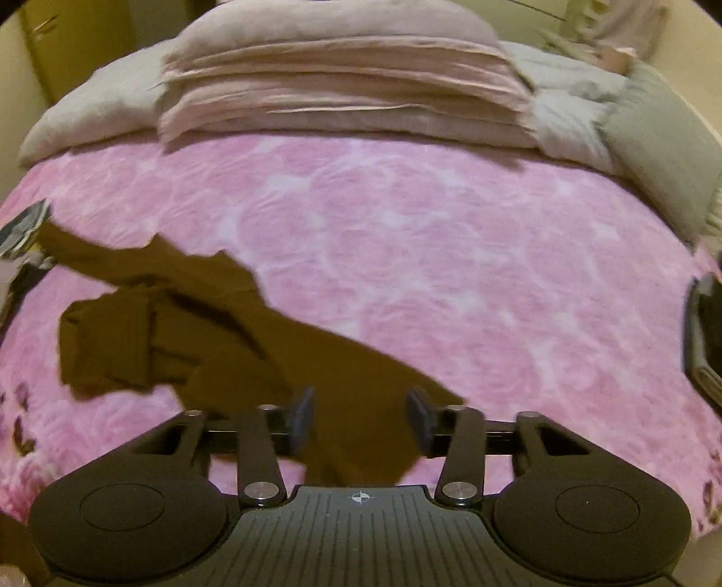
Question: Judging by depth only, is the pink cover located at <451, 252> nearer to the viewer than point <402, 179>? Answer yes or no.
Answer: Yes

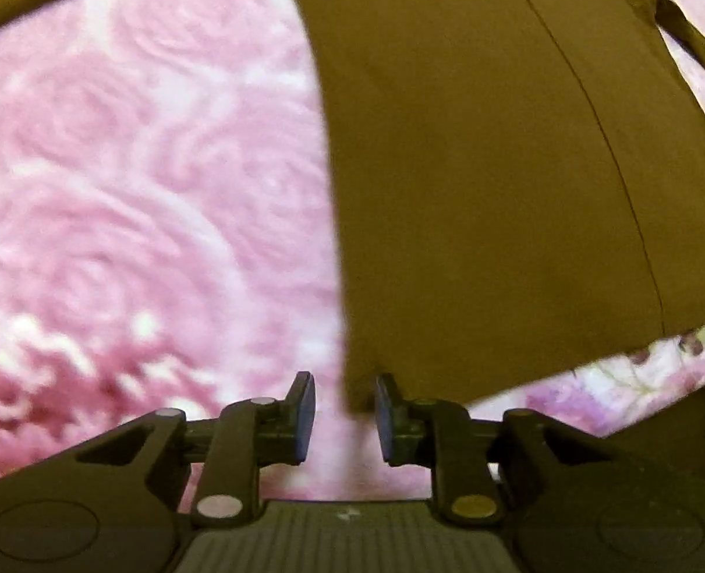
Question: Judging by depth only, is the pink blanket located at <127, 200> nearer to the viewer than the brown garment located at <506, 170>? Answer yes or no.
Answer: Yes

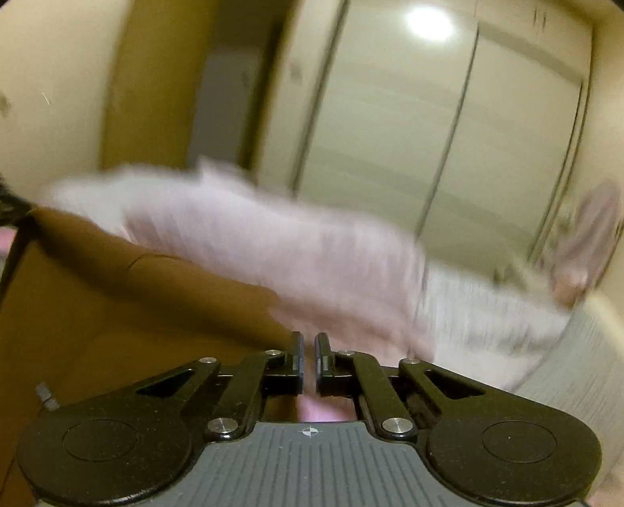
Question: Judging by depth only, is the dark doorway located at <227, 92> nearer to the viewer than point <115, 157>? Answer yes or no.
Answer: No

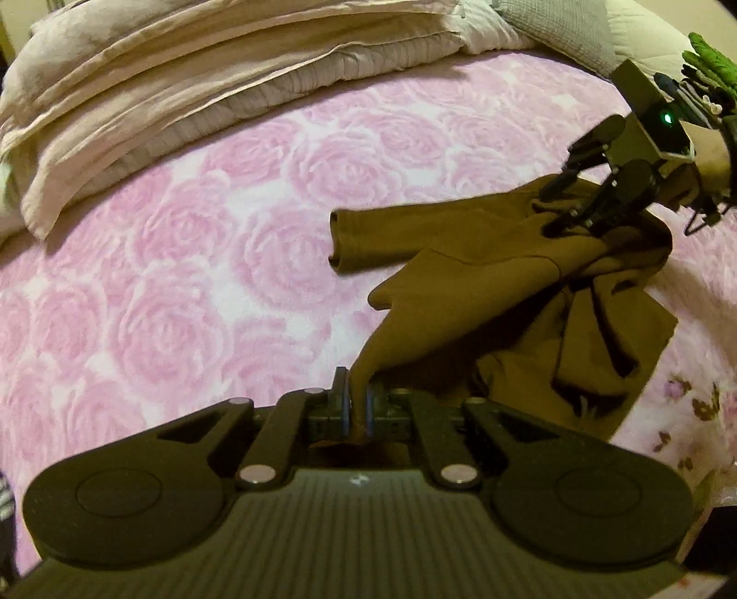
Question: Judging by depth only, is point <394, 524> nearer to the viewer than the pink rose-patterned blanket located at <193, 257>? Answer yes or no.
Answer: Yes

